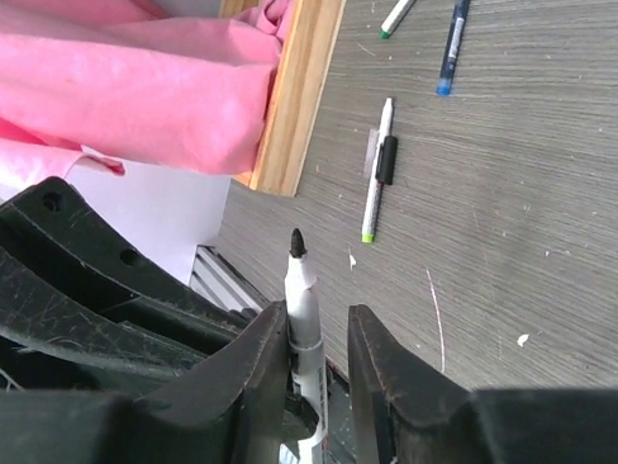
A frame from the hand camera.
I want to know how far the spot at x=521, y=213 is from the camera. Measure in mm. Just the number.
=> 322
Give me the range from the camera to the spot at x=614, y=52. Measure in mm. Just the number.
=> 283
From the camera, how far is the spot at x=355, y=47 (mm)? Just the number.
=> 503
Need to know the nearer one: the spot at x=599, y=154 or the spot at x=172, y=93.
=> spot at x=599, y=154
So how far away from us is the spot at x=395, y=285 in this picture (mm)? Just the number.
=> 415
